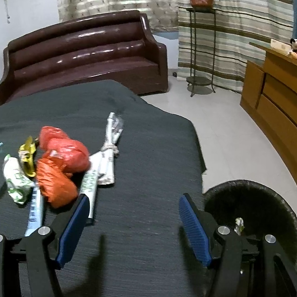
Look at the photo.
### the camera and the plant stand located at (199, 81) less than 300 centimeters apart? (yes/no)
Yes.

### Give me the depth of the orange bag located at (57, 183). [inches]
The orange bag located at (57, 183) sits about 5.3 inches away.

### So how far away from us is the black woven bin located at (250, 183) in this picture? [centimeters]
Roughly 27.7 centimeters.

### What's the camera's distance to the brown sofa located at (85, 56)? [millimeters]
It's about 1592 millimeters away.

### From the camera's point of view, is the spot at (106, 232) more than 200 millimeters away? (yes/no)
No.

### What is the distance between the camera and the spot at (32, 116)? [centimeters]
33.4 centimeters.

